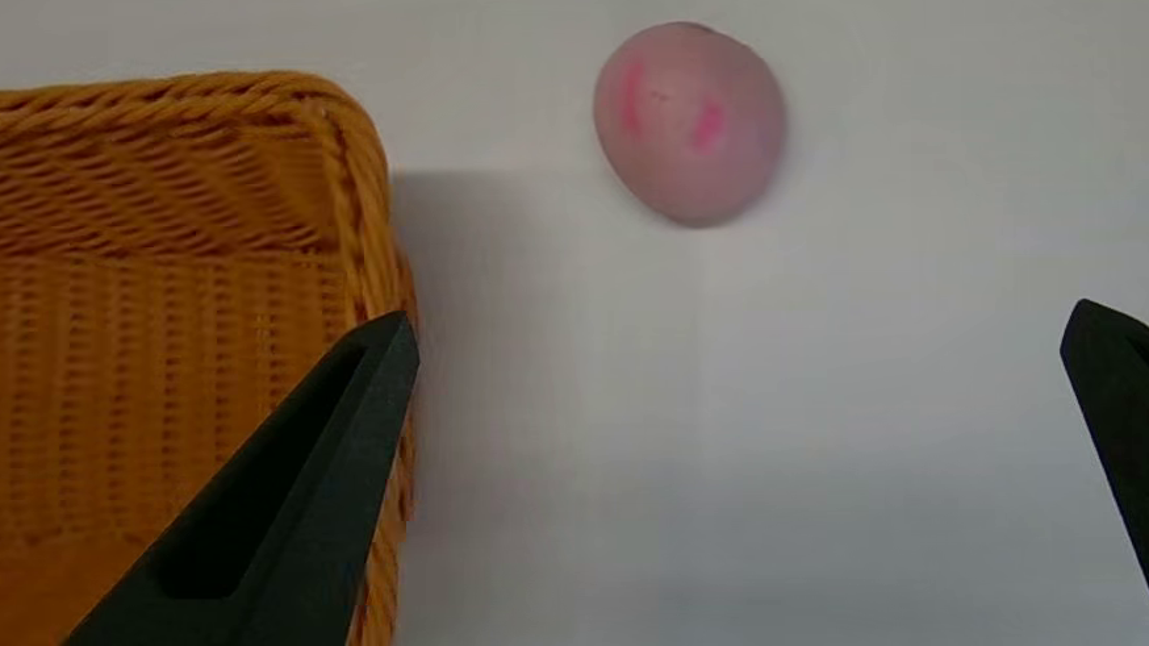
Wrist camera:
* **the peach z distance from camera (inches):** 11
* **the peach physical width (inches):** 3
